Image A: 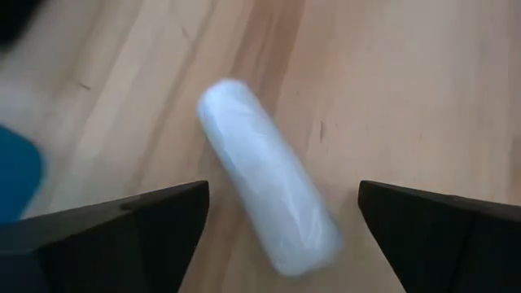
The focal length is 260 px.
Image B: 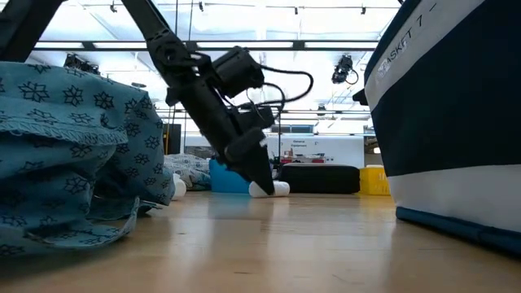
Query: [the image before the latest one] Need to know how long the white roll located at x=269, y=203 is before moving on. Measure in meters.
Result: About 0.079 m.
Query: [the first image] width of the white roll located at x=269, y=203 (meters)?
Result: About 0.025 m.
